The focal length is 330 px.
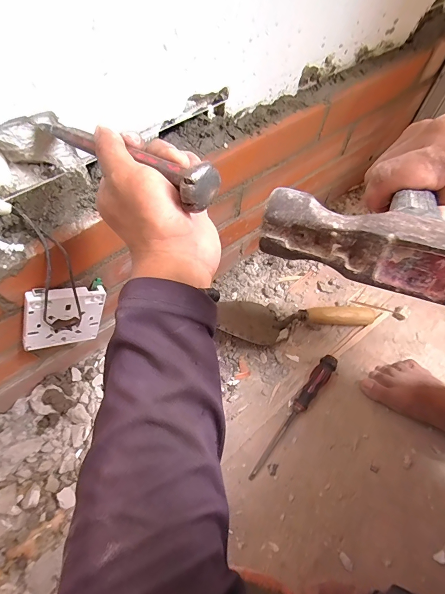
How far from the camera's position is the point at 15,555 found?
0.43 metres

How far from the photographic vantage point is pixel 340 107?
0.49 metres

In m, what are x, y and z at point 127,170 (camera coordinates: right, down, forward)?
(-0.057, -0.076, 0.195)

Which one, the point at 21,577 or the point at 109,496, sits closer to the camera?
the point at 109,496

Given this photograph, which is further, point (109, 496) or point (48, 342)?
point (48, 342)

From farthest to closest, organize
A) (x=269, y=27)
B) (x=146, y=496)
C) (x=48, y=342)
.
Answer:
(x=48, y=342) > (x=269, y=27) > (x=146, y=496)

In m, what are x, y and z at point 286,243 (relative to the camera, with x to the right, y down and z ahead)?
(0.027, -0.023, 0.138)

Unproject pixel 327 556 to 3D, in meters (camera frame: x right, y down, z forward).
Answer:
(0.143, 0.352, 0.442)

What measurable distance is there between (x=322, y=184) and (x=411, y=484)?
53.5cm

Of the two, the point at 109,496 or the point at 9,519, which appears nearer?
the point at 109,496

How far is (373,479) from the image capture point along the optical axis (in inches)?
19.35

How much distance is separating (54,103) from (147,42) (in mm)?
100

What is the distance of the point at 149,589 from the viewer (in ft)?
0.48

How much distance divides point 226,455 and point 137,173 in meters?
0.45

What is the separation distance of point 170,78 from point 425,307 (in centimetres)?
57.9

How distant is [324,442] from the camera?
511 mm

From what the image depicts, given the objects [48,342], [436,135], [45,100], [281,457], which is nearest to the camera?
[436,135]

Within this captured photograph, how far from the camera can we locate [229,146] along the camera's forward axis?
41.4 centimetres

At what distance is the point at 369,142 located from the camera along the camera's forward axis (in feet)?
2.17

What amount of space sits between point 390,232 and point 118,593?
0.626 feet

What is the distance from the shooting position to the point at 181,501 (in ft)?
0.55

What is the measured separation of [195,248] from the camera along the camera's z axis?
0.21 m

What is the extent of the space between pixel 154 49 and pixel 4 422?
0.55m
